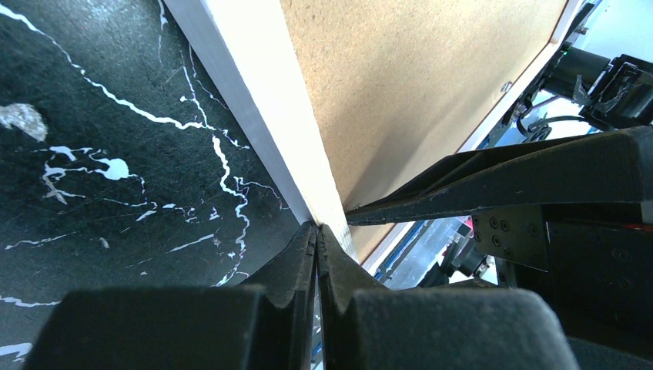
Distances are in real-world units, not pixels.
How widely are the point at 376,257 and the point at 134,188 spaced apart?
0.694 feet

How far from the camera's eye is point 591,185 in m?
0.111

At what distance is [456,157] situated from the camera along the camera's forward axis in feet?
0.606

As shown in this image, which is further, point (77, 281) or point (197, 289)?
point (77, 281)

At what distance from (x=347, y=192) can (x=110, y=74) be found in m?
0.127

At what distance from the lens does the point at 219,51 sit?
0.077 meters

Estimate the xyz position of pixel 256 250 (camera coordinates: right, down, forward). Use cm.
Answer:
(-3.0, 2.9, 15.7)

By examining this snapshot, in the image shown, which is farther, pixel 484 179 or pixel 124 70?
pixel 484 179

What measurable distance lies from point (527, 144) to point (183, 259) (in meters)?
0.149

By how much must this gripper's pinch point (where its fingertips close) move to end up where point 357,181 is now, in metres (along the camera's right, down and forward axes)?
(0.023, -0.021, 0.031)

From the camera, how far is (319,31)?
0.099 m

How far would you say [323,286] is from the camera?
0.078 metres

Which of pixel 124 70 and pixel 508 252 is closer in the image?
pixel 124 70

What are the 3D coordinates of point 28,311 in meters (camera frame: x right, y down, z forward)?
(-0.077, 0.032, 0.086)

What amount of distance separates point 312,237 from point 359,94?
0.197 feet

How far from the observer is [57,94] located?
0.215 ft

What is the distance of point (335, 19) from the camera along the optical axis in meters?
0.101

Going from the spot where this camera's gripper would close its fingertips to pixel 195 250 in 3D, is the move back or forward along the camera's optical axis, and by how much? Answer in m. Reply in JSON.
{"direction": "back", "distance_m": 0.026}

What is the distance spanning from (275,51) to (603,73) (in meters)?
0.515

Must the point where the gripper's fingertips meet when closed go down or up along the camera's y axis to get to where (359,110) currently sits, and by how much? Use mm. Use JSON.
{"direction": "up", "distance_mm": 51}

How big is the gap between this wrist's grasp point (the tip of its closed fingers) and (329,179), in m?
0.026

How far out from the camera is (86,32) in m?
0.064

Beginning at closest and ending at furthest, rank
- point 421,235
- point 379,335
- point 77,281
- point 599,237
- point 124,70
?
point 379,335 < point 124,70 < point 77,281 < point 599,237 < point 421,235

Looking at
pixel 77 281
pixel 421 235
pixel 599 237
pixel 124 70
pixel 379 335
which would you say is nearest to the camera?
pixel 379 335

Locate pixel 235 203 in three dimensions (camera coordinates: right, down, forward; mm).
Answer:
(-32, 6, 126)

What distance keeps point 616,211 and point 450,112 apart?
12.9 cm

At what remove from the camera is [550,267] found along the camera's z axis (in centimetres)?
14.9
